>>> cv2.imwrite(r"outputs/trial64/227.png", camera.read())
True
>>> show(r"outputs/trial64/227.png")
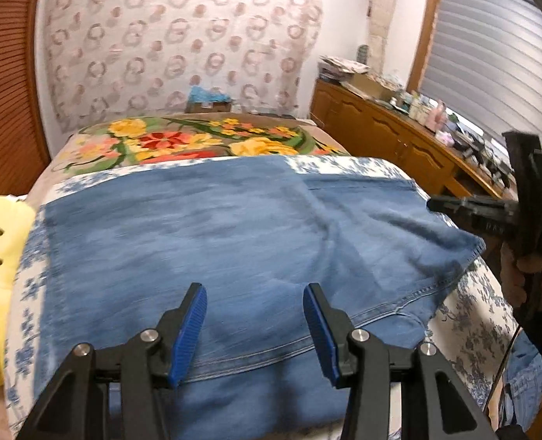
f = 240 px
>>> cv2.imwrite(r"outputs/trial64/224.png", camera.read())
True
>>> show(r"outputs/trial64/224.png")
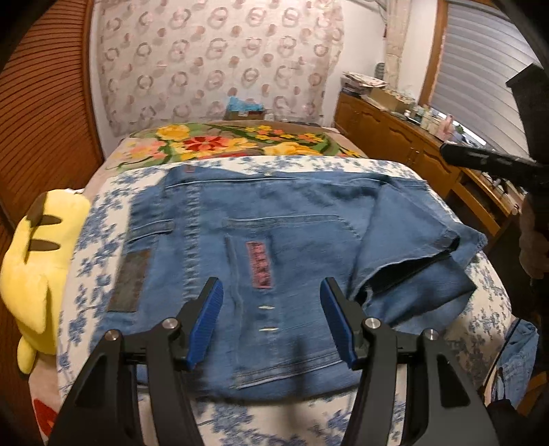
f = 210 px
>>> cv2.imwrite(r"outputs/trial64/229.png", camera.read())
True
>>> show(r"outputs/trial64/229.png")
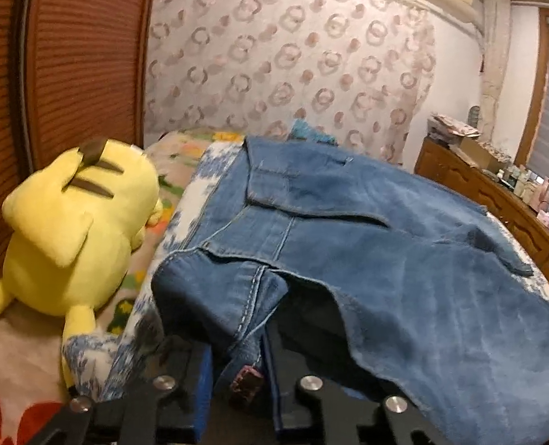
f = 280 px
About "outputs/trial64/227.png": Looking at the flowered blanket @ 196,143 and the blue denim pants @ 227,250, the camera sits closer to the blue denim pants.
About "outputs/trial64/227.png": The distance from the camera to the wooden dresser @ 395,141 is 136.1 centimetres.
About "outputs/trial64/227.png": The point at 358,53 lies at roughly 184.9 centimetres from the camera.
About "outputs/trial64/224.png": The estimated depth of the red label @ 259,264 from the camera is 18.2 centimetres.
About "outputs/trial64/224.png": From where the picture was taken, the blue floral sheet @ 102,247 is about 18.5 centimetres away.
